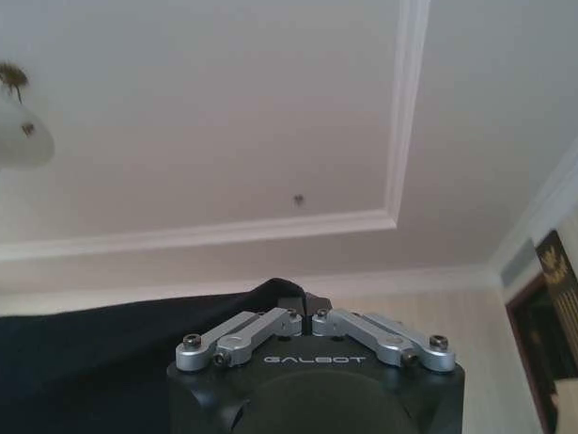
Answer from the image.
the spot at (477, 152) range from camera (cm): 216
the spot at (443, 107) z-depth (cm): 186
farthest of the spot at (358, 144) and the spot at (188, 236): spot at (188, 236)
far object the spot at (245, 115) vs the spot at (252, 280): spot at (252, 280)
